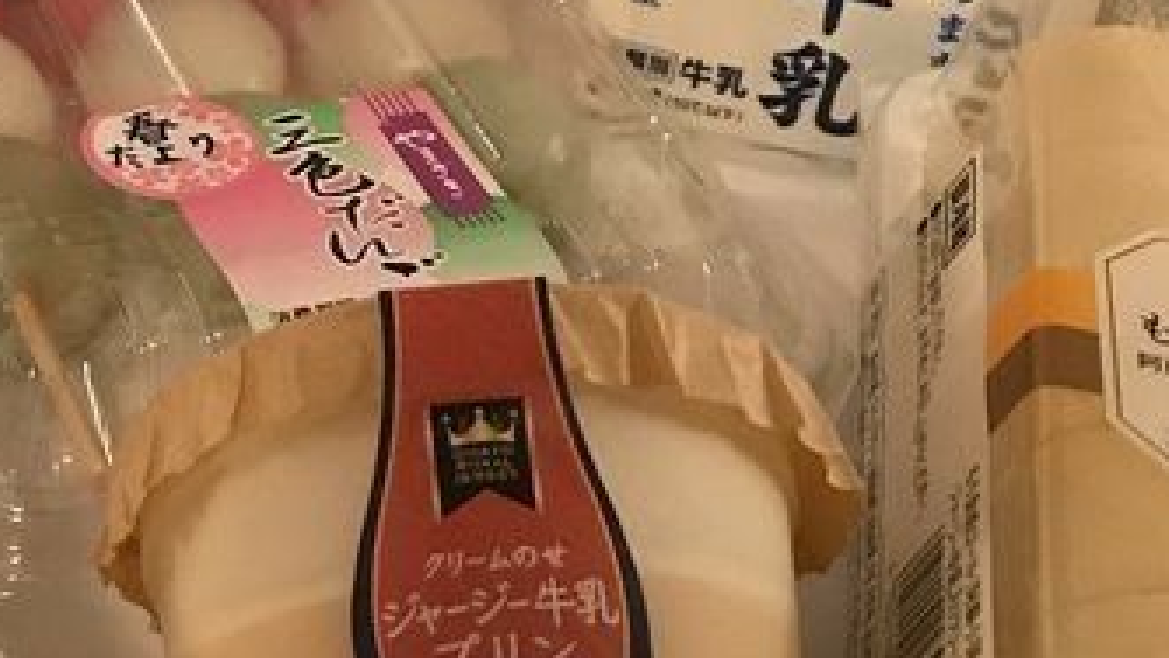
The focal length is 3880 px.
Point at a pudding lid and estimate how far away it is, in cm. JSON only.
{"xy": [593, 362], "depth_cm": 40.9}
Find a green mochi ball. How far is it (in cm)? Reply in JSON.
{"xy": [1, 243], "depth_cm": 46.5}
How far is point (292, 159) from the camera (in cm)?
47.3
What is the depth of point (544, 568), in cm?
39.6
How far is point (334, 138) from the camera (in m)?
0.478
